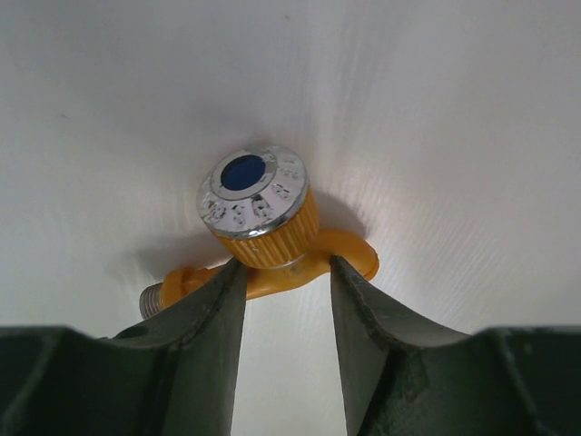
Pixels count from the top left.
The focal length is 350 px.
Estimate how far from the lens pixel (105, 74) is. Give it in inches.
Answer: Roughly 4.3 in.
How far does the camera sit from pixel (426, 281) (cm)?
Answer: Roughly 21.1 cm.
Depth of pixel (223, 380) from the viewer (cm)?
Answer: Roughly 9.0 cm.
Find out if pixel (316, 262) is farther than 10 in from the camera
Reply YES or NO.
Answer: NO.
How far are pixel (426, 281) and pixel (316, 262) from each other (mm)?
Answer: Roughly 92 mm.
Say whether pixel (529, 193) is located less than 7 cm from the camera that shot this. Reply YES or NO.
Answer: NO.
